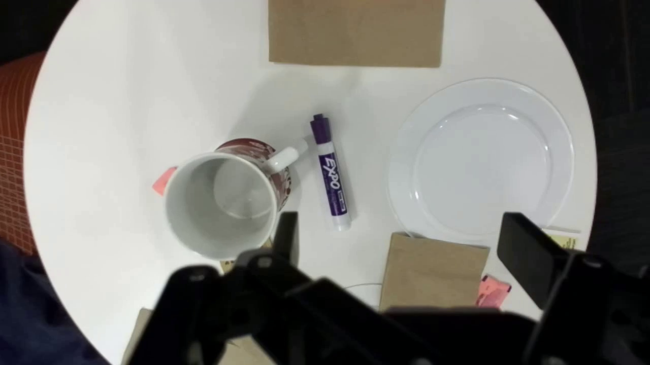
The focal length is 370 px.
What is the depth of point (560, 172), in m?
0.394
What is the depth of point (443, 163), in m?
0.385
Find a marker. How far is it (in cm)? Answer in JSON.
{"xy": [333, 174], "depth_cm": 37.6}
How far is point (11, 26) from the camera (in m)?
1.097
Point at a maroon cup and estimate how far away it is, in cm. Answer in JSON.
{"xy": [223, 203], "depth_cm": 39.3}
